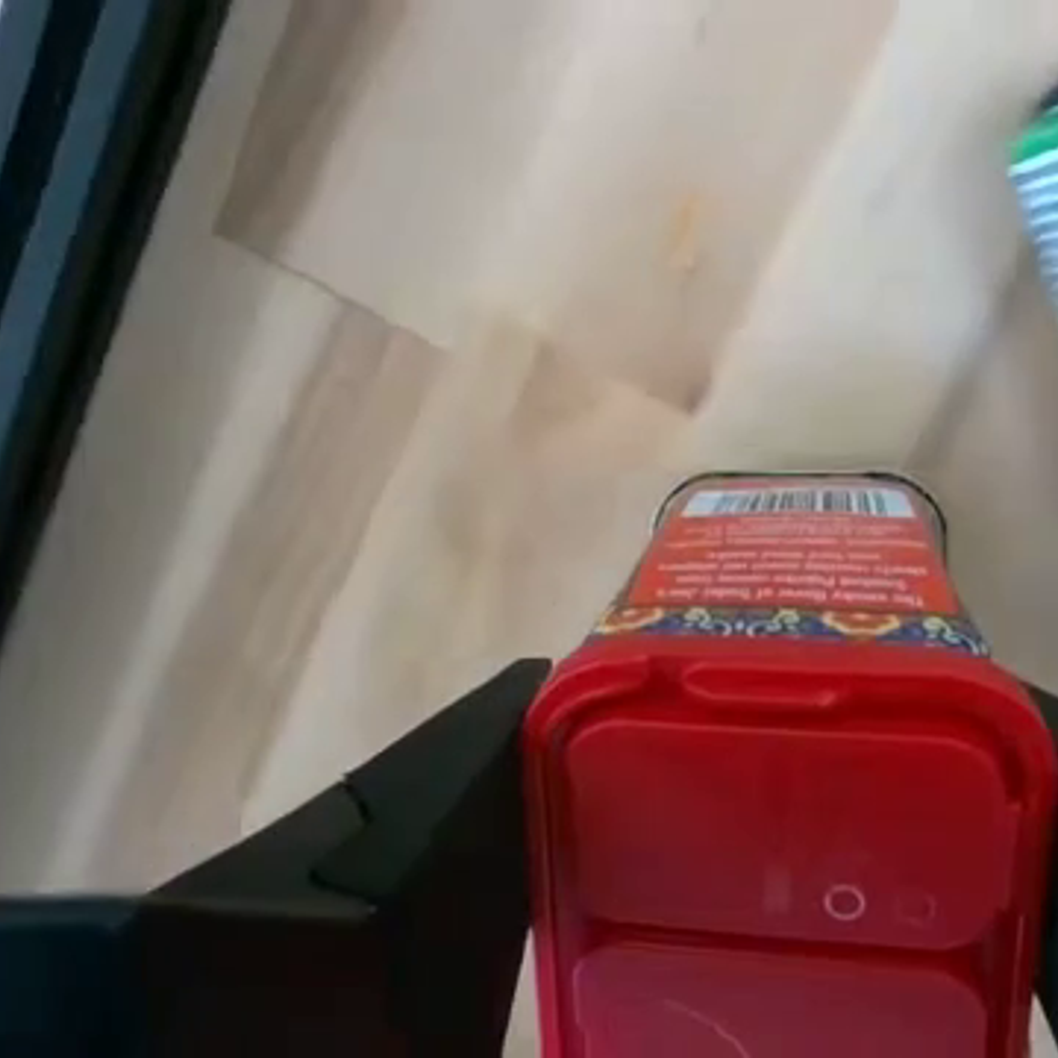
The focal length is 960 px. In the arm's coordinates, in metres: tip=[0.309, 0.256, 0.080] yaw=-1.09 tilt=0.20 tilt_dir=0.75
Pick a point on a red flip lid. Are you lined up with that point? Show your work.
Red flip lid: pixel (789, 733)
Where the gripper would land: (760, 703)
Offset right in the picture ~ 0.001 m
Offset up in the picture ~ 0.008 m, ignoring height (the point only appears below the landing spot because of the viewpoint)
Picture right, in the arm's axes = (cos(yaw), sin(yaw)) = (cos(-1.09), sin(-1.09)) = (0.462, -0.887)
Picture up, in the arm's axes = (-sin(yaw), cos(yaw)) = (0.887, 0.462)
Move = offset right * picture right + offset up * picture up = 0.001 * (0.462, -0.887) + 0.008 * (0.887, 0.462) = (0.008, 0.003) m
New position = tip + move = (0.309, 0.256) + (0.008, 0.003) = (0.317, 0.259) m
Length of the move = sqrt(0.008**2 + 0.003**2) = 0.009 m
Lined up (within 0.02 m)? 0.009 < 0.02, so yes
